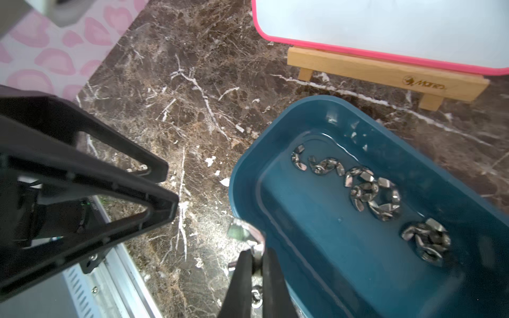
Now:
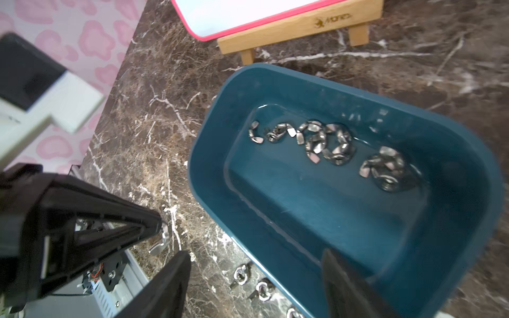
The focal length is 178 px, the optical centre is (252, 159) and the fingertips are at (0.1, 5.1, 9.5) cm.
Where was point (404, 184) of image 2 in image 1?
[442, 260]
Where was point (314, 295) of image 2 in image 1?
out of view
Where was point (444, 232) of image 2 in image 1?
out of view
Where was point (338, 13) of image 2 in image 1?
[434, 81]
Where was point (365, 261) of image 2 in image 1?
[388, 317]
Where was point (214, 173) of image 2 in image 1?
[249, 186]
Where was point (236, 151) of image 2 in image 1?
[274, 169]
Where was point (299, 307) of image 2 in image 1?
out of view
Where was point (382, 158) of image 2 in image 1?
[430, 230]
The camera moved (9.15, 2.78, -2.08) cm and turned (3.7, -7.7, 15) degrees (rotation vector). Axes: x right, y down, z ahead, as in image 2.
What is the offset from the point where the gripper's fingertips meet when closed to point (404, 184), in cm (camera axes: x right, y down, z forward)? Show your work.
Match in image 1: (442, 260)
Lens distortion: small
Without the rotation = (442, 260) rotated by (-3.7, 7.7, -15) degrees = (539, 228)
Disparity in x = 539 - 404 = 135 px
Pixels from centre = 539 - 252 = 287 px
Depth = (focal length * move right - pixels from centre * move ahead) / disparity = (178 * 9.15 - 287 * (-2.08)) / 135 = (1628.7 - (-596.96)) / 135 = 2225.66 / 135 = 16.5 cm
Right of the camera = (x - centre x) * depth / focal length = (404 - 252) * 16.5 / 178 = 14.1 cm
Down from the camera = (y - centre y) * depth / focal length = (184 - 159) * 16.5 / 178 = 2.3 cm
From the fingertips = (right, down, depth) - fingertips = (14.1, 2.3, 16.5) - (0.1, 5.1, 9.5) = (14.0, -2.8, 7.0) cm
Between the fingers? no
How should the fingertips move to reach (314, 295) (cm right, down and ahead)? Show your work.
Match in image 1: out of view, so can't triangulate
Depth ~ 15.1 cm
Right of the camera ~ 5.2 cm
Down from the camera ~ 10.8 cm
From the fingertips = (right, down, depth) - fingertips = (5.2, 10.8, 15.1) - (0.1, 5.1, 9.5) = (5.1, 5.7, 5.6) cm
Between the fingers? no
